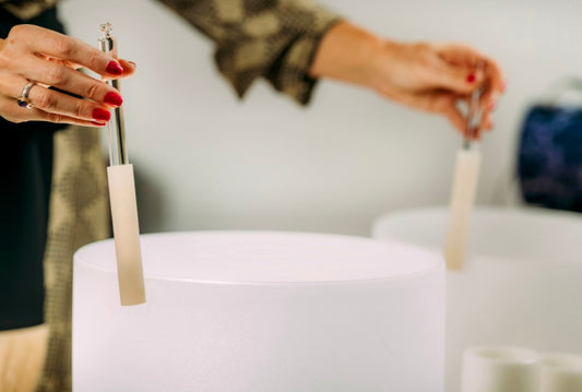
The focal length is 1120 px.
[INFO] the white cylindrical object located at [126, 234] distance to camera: 1.01m
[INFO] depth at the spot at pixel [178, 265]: 1.13m
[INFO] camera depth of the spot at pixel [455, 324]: 1.35m
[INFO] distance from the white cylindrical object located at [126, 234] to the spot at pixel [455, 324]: 0.50m
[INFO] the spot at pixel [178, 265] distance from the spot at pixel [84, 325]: 0.12m
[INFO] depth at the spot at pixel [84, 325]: 1.05m
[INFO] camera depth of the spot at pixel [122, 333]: 1.02m
